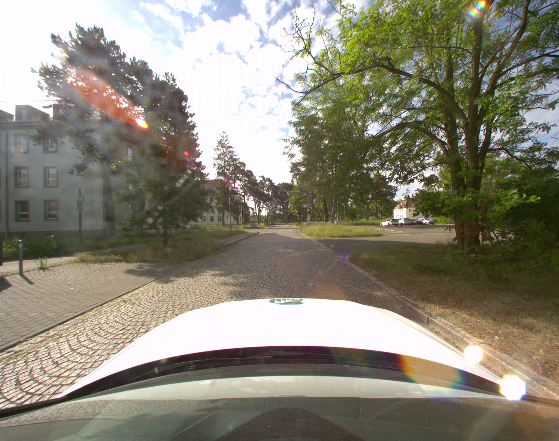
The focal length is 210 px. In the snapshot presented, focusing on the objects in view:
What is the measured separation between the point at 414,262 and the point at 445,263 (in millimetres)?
1511

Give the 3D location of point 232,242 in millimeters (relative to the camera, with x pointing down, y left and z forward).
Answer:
(1703, 3788, 15541)

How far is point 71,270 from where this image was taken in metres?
7.39

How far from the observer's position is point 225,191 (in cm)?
5335

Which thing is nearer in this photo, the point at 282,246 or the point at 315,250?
the point at 315,250

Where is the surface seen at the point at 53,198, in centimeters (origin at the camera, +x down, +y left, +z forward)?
(-216, 2380, 2167)

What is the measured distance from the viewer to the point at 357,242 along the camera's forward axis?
13665mm

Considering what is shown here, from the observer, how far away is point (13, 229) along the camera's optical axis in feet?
70.8

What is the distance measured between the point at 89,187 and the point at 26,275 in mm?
19665

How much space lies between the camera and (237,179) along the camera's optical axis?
5323 centimetres

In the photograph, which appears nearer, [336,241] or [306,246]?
[306,246]

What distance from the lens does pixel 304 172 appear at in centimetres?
953

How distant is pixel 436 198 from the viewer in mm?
4472

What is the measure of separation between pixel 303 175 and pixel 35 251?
13.4 meters

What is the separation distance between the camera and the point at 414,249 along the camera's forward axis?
27.7 ft

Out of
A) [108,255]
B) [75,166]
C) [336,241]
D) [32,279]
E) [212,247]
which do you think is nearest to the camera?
[32,279]

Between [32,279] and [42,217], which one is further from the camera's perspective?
[42,217]

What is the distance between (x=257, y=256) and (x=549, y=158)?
11270mm

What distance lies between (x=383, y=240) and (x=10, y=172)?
1431 inches

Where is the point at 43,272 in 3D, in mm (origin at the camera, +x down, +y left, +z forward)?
(1807, 8276, 7210)

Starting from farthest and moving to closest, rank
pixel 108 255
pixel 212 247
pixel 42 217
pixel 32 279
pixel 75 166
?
pixel 42 217
pixel 75 166
pixel 212 247
pixel 108 255
pixel 32 279

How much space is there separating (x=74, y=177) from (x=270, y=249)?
24096mm

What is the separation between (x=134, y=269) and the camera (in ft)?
24.7
